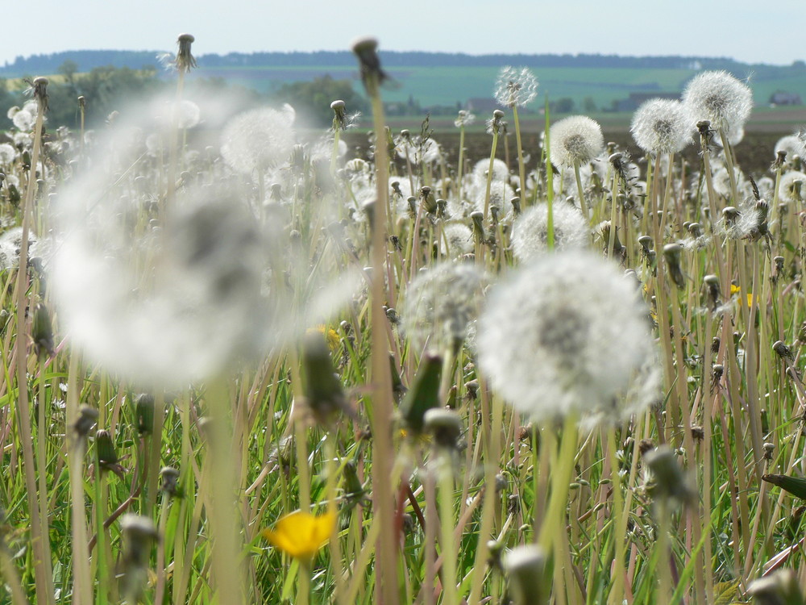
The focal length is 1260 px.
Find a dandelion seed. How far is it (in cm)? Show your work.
Position in the image: (569, 341)
Endpoints: (490, 299), (658, 386)
Span in pixels = √((658 − 490)² + (386 − 299)²) = 189 px
Actual span ≈ 5.4 cm
Distance from the camera = focal length × actual span / span in pixels = 1260 × 5.4 / 189 = 36.0 cm
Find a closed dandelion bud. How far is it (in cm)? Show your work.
Position in the image: (321, 381)
Endpoints: (310, 332), (330, 423)
Span in pixels = √((330 − 310)² + (423 − 332)²) = 93 px
Actual span ≈ 2.6 cm
Distance from the camera = focal length × actual span / span in pixels = 1260 × 2.6 / 93 = 35.2 cm
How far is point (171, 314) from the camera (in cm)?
37.2
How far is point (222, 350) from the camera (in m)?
0.35
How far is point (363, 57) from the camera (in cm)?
35.5
